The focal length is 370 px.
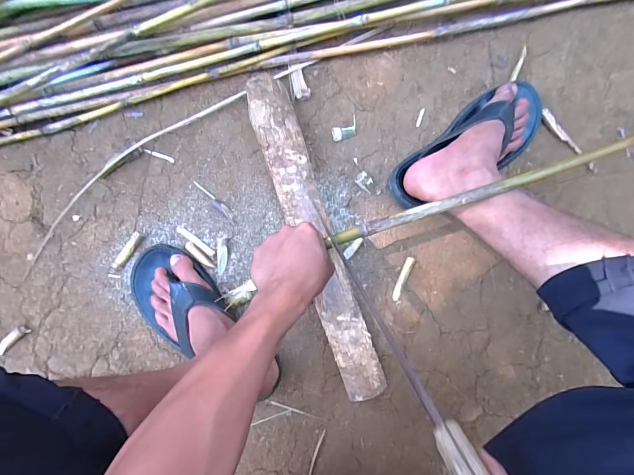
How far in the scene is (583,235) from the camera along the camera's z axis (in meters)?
0.412

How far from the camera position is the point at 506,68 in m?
0.623

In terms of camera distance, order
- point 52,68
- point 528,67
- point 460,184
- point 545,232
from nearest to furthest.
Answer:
1. point 545,232
2. point 460,184
3. point 52,68
4. point 528,67

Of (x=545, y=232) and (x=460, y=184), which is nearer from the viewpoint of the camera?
(x=545, y=232)

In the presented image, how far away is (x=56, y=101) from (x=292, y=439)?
63.4 cm

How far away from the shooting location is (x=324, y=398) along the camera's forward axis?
0.583 m

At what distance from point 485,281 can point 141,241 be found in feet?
1.807

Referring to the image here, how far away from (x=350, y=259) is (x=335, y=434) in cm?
27.2

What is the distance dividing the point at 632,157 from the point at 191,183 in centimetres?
72.9

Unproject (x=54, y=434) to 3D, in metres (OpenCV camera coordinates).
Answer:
(-0.196, 0.147, 0.278)

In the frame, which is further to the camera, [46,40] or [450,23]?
[450,23]

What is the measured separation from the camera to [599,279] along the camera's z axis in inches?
14.70

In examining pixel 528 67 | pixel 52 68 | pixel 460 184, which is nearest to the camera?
pixel 460 184

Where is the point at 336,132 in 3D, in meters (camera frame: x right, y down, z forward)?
(0.032, -0.171, 0.606)

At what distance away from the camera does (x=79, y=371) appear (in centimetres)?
57.4

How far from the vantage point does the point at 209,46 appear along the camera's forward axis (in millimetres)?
582

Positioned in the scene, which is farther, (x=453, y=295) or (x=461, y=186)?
(x=453, y=295)

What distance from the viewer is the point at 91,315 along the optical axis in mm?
578

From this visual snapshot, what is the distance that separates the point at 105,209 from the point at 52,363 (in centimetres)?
24.8

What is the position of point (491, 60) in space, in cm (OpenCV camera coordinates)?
(29.3, -29.8, 62.8)

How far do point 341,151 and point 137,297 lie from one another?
1.290ft

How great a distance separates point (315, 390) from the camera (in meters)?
0.583

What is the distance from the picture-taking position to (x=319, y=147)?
2.022ft
